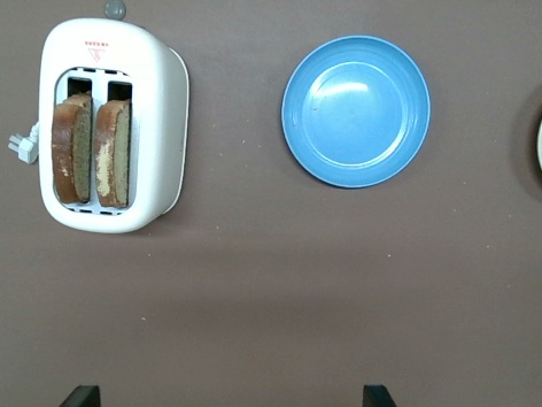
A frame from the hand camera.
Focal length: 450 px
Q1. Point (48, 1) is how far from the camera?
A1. About 0.592 m

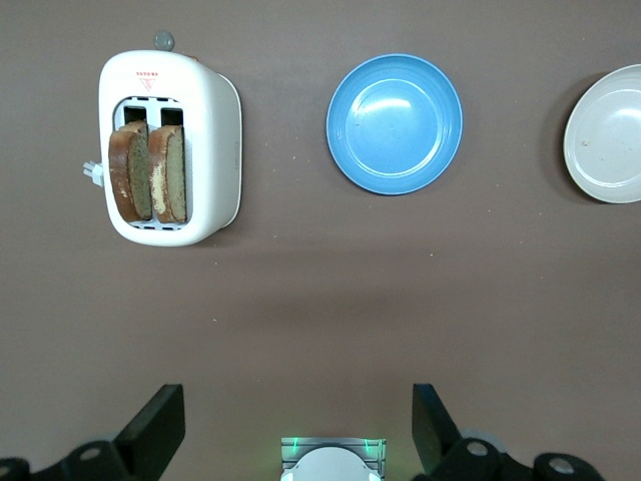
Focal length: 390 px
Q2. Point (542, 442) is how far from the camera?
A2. About 0.723 m

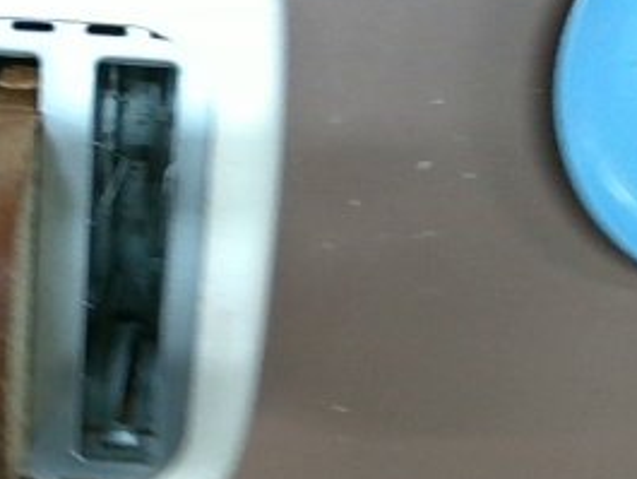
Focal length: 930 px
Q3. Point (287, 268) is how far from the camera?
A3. About 0.457 m

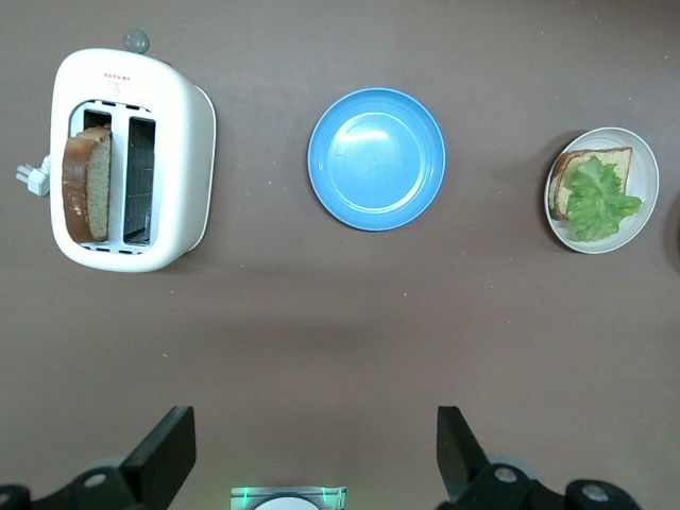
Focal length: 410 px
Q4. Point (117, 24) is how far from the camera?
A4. About 0.523 m

